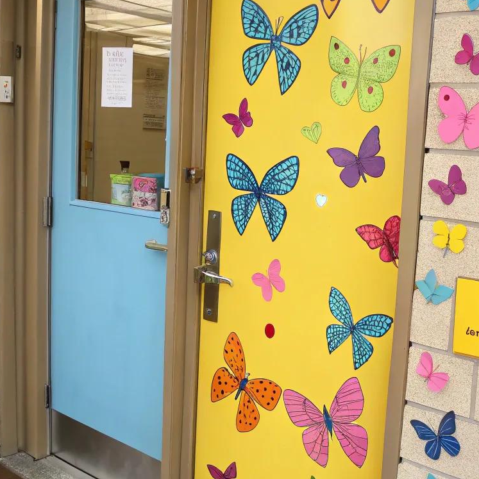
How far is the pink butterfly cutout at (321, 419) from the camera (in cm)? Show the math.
Edge pixels: (356, 378), (356, 467)
True size ≈ 25.9 cm
Apparent size = 467 - 378 = 89 px
Focal length ≈ 670 px
Distance = focal length * true size / apparent size = 670 * 25.9 / 89 = 195.0 cm
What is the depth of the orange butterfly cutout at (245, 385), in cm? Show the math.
Edge pixels: (224, 343), (276, 406)
True size ≈ 26.2 cm
Apparent size = sqrt((276 - 224)^2 + (406 - 343)^2) = 82 px
Distance = focal length * true size / apparent size = 670 * 26.2 / 82 = 214.1 cm
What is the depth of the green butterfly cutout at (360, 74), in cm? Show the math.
Edge pixels: (333, 101), (400, 47)
True size ≈ 23.3 cm
Apparent size = sqrt((400 - 333)^2 + (101 - 47)^2) = 86 px
Distance = focal length * true size / apparent size = 670 * 23.3 / 86 = 181.5 cm
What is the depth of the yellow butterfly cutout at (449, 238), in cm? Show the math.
Edge pixels: (432, 237), (466, 236)
True size ≈ 7.9 cm
Apparent size = sqrt((466 - 432)^2 + (237 - 236)^2) = 34 px
Distance = focal length * true size / apparent size = 670 * 7.9 / 34 = 155.7 cm
